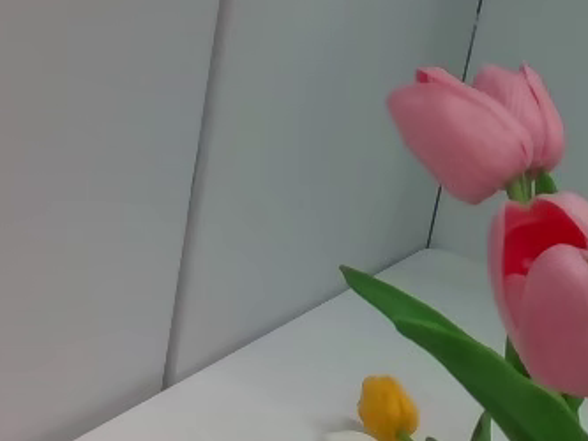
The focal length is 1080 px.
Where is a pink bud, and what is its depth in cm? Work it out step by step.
Pixel: (467, 140)
Edge pixels: (411, 83), (508, 181)
Span in pixels = √((508 - 411)² + (181 - 83)²) = 138 px
Actual span ≈ 4.2 cm
Distance from the camera = focal length × actual span / span in pixels = 1080 × 4.2 / 138 = 32.9 cm
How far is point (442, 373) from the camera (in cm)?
82.5
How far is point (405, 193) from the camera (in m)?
1.017
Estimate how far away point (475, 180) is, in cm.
32.8
